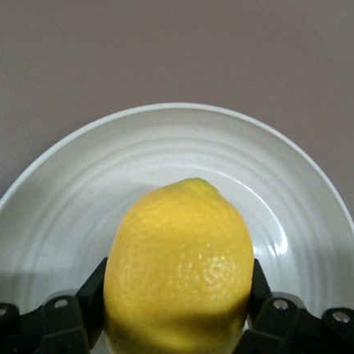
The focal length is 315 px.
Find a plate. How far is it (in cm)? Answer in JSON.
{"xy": [61, 200], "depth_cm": 15.4}
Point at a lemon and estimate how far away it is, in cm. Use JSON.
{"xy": [180, 266], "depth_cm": 11.1}
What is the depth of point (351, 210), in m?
0.21
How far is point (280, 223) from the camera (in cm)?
18.4
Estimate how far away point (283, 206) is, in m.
0.18
